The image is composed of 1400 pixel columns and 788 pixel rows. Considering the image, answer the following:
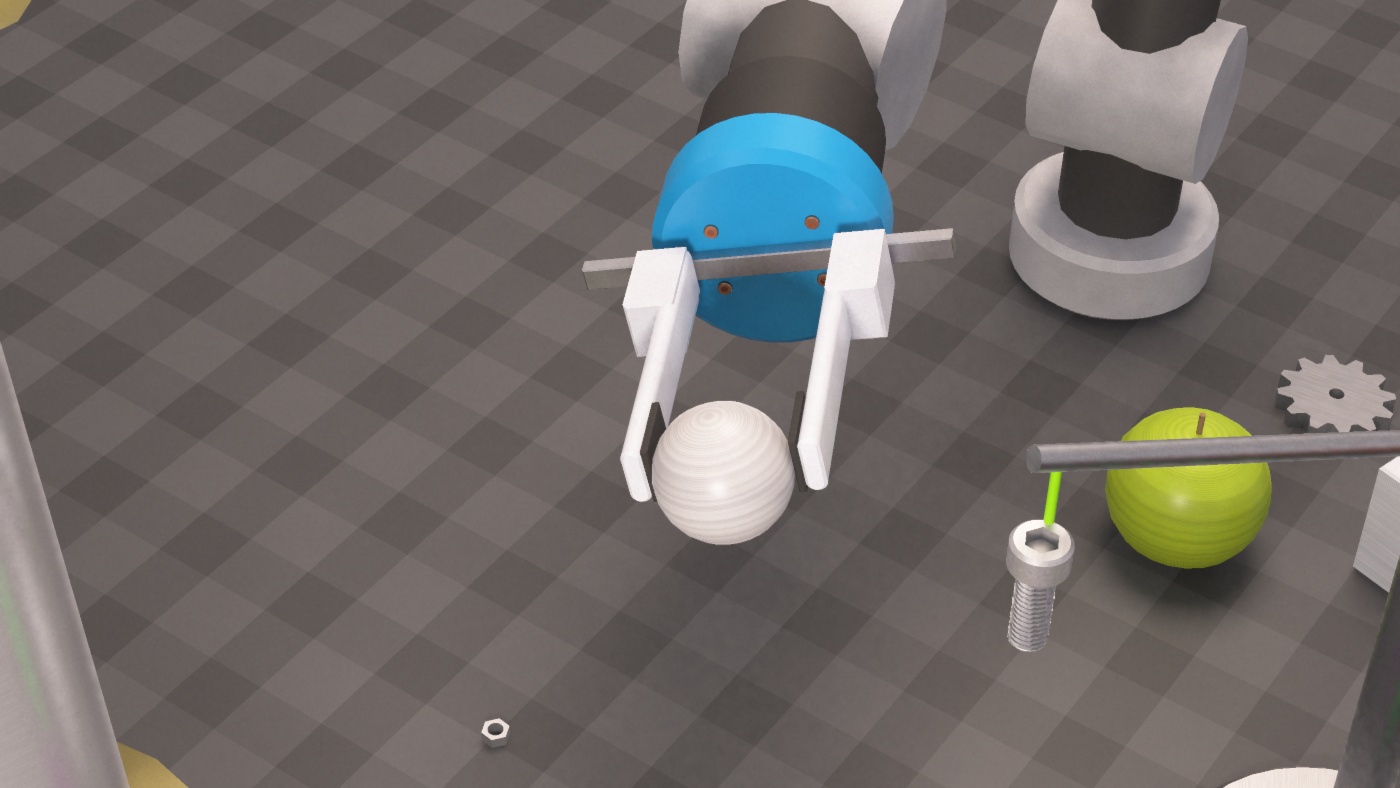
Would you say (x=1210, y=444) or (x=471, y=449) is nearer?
(x=1210, y=444)

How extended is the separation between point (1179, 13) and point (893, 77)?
21.9 centimetres

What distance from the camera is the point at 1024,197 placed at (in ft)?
3.977

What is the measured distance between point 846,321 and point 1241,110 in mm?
557

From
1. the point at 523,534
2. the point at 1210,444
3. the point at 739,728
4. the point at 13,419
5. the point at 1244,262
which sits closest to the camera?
the point at 13,419

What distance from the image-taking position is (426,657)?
1044 mm

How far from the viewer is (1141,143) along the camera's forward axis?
114.2cm

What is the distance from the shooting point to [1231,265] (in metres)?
1.233

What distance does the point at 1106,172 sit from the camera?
116.9 centimetres

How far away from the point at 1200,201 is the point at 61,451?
525mm

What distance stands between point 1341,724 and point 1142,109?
0.917 ft

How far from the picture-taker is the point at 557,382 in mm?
1165

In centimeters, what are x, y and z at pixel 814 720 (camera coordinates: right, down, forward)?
(4.5, 12.7, 102.3)

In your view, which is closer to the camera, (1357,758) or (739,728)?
(1357,758)

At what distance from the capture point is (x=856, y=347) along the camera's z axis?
1186 millimetres

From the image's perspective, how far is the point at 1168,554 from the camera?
1061mm

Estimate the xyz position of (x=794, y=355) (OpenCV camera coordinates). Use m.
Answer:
(0.043, -0.017, 1.181)
